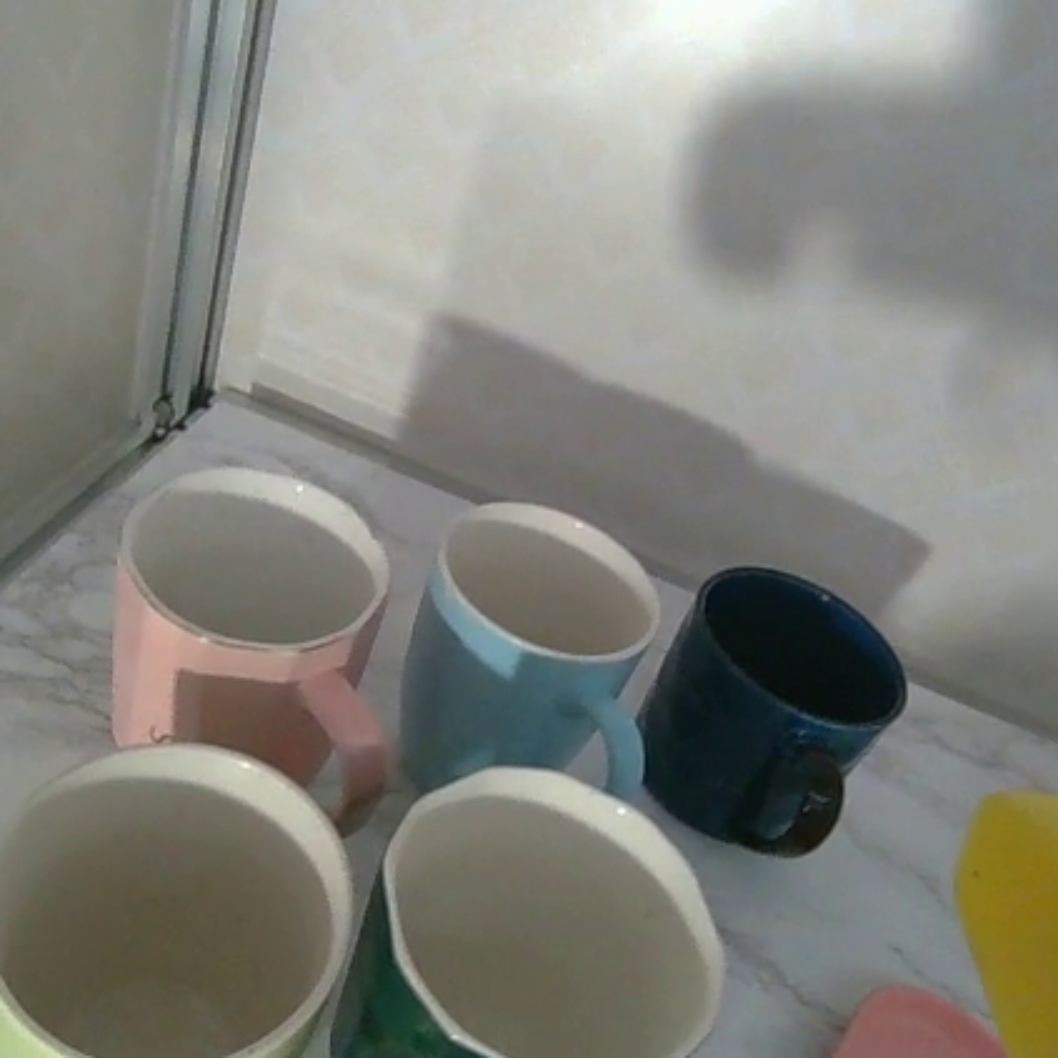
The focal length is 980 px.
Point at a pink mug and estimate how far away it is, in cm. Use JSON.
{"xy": [251, 579], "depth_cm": 33.3}
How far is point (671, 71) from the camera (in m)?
0.445
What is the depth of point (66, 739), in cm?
36.1
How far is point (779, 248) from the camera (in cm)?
47.3
